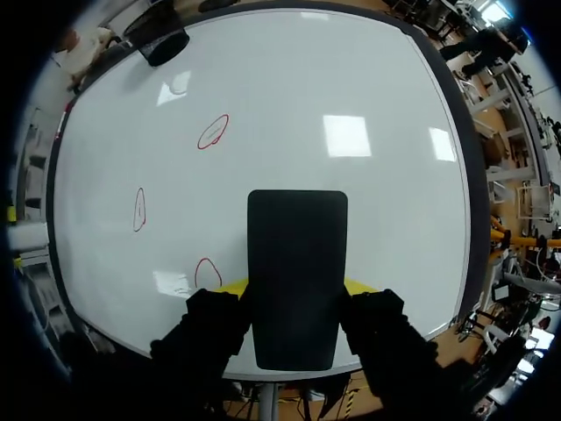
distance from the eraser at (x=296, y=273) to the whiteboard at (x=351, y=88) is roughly 21 centimeters
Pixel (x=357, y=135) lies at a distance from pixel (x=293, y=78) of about 10 centimeters.
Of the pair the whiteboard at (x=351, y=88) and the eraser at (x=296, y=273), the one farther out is the whiteboard.
